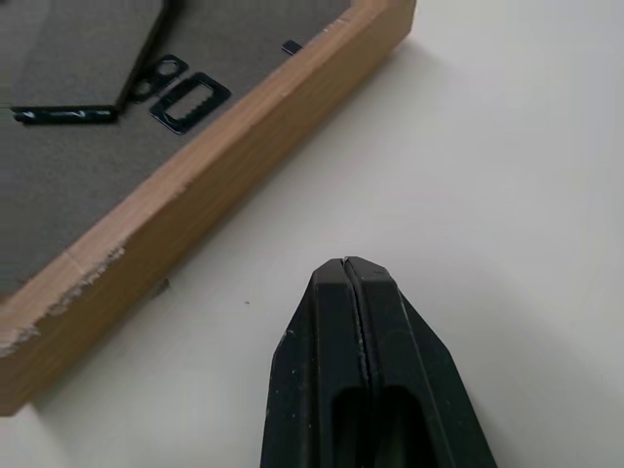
From where this photo was taken, how far away is point (101, 150)? Use inches. A rough figure will do. Say it as you would aloud. Answer: Four inches.
Estimate the distance from the camera to point (20, 172). Use inches. A rough figure will do. Say it as you would aloud. Answer: Four inches.
Could you tell me how far apart point (347, 297) and point (490, 288) really are? Use inches. A rough figure will do. Say it as you would aloud. Answer: Two inches.
What's the depth to point (347, 297)? Use inches. A rough figure will do. Say it as you would aloud. Answer: Three inches.
